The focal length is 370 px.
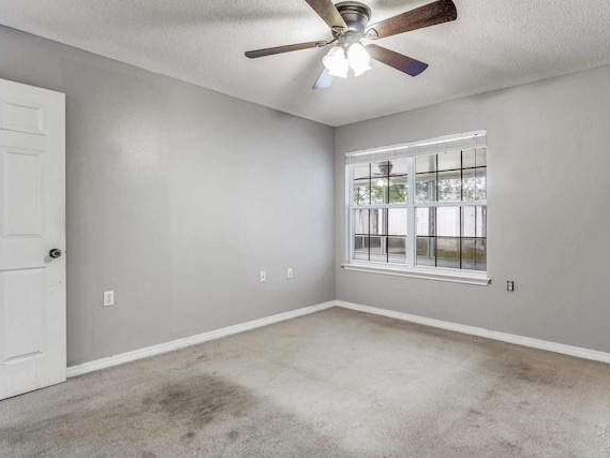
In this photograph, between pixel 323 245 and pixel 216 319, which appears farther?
pixel 323 245

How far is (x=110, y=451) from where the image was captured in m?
1.84

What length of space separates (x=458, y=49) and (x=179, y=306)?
312 centimetres

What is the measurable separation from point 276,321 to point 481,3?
133 inches

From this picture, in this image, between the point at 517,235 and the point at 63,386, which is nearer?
the point at 63,386

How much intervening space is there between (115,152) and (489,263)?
3.52 metres

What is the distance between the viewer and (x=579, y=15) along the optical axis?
220 centimetres

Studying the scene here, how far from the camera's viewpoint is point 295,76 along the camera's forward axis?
3.22 m

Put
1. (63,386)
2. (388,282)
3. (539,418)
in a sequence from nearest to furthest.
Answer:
(539,418) → (63,386) → (388,282)

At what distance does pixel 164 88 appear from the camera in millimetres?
3249

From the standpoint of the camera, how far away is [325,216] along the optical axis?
480 cm

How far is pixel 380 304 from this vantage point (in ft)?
14.5

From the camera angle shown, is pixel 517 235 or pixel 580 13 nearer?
pixel 580 13

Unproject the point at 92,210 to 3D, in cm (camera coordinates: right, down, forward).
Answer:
(-162, -14, 286)

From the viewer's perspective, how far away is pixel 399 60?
7.50 feet

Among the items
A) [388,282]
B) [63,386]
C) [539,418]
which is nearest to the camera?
[539,418]

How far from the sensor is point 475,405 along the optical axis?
223cm

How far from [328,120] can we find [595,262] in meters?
3.12

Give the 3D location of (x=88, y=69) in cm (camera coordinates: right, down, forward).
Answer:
(-164, -121, 283)

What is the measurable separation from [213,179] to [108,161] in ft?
3.10

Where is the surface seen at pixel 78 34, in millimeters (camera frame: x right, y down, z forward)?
(-1560, -1340, 2585)

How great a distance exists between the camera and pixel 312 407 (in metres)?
2.24

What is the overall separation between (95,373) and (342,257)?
300 centimetres
